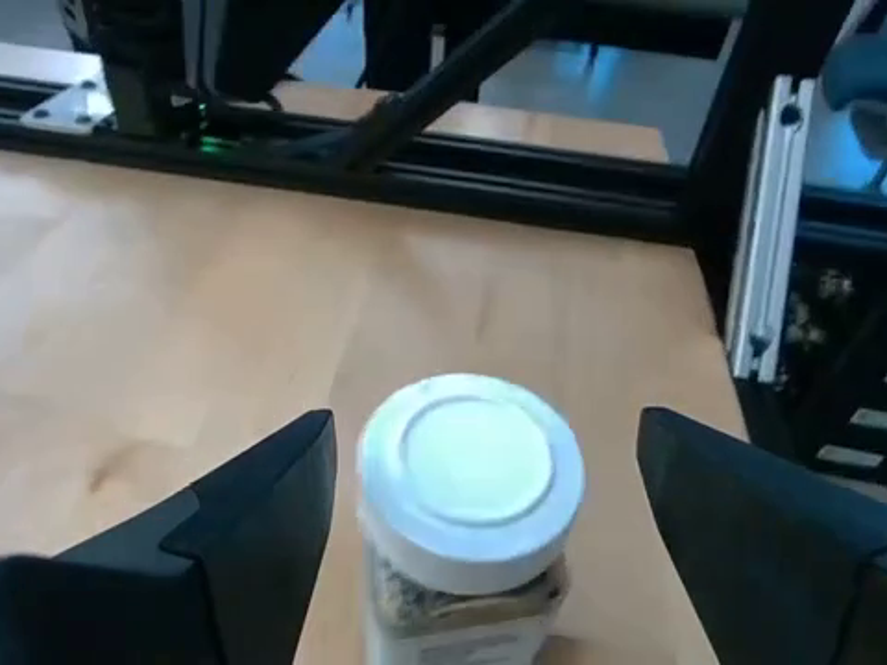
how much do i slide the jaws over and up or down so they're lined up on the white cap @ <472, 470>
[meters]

Shift 0.001 m to the left and 0.008 m down.

